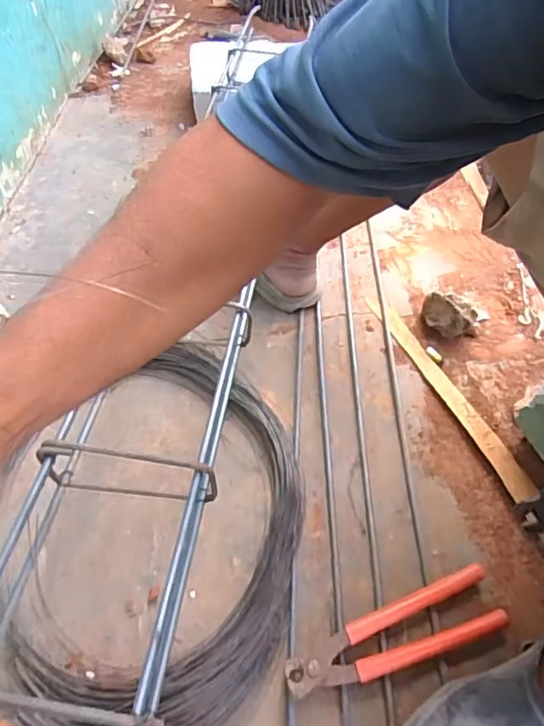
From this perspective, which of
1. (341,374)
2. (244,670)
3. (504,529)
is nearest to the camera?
(244,670)

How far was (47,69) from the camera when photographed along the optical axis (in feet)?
3.246

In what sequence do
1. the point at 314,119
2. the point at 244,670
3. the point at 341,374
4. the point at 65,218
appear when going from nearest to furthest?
1. the point at 314,119
2. the point at 244,670
3. the point at 341,374
4. the point at 65,218

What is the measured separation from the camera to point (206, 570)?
654mm

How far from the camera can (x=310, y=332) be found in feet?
2.651

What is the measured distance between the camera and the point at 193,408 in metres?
0.749

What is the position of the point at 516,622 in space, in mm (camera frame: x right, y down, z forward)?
(251, 252, 627)

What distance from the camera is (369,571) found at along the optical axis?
0.652 metres

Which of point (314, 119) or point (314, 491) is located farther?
point (314, 491)

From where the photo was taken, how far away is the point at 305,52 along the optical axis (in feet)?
0.982

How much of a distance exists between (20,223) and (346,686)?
784 mm

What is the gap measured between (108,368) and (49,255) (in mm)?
609

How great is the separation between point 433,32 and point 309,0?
121.7 centimetres

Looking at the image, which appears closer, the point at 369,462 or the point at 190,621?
the point at 190,621

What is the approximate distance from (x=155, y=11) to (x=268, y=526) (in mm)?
1306

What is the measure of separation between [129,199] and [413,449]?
508 mm

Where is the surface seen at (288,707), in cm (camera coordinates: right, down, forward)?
(1.9, 30.5, 60.2)

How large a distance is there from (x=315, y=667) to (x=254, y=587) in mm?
90

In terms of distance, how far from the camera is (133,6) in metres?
1.315

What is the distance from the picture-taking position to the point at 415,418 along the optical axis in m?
0.743

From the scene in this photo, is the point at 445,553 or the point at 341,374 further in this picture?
the point at 341,374

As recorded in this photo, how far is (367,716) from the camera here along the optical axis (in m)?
0.596

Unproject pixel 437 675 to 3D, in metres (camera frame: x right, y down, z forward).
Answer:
(0.162, 0.287, 0.608)
